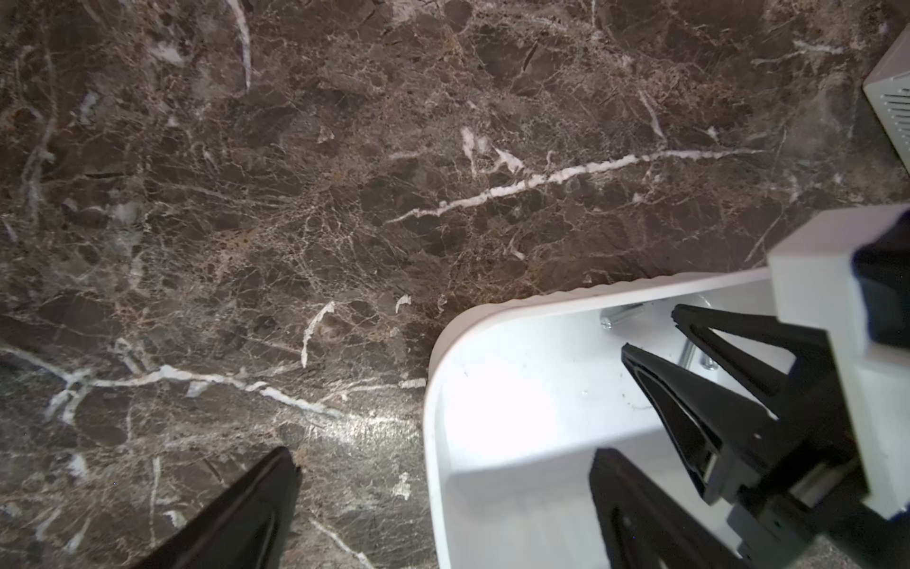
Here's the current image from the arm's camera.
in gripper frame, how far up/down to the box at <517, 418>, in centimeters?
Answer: 9.2 cm down
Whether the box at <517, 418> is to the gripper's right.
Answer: Yes
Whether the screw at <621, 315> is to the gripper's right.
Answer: Yes
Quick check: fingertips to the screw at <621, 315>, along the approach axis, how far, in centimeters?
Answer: About 13.2 cm
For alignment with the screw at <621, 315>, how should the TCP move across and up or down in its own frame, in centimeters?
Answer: 12.6 cm to the right, then 3.4 cm down
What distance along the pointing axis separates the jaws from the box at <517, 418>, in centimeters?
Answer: About 9.8 cm
